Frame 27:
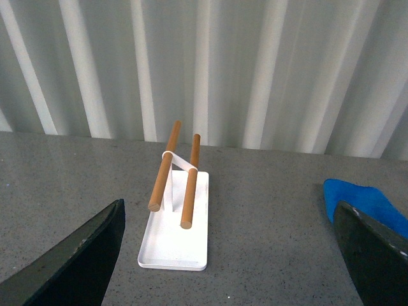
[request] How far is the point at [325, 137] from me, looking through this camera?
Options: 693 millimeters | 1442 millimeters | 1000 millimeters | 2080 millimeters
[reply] 693 millimeters
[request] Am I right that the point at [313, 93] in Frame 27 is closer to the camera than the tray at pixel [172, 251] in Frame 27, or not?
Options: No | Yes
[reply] No
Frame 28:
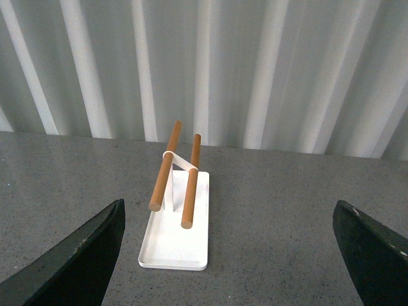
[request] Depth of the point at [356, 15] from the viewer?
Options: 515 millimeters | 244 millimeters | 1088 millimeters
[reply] 515 millimeters
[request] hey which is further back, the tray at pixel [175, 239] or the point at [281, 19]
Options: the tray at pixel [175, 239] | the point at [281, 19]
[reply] the point at [281, 19]
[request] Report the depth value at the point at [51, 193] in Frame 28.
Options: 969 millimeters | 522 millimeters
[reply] 522 millimeters
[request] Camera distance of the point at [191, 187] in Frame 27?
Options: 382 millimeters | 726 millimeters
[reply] 382 millimeters
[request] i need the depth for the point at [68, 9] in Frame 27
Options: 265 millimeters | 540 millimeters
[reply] 540 millimeters
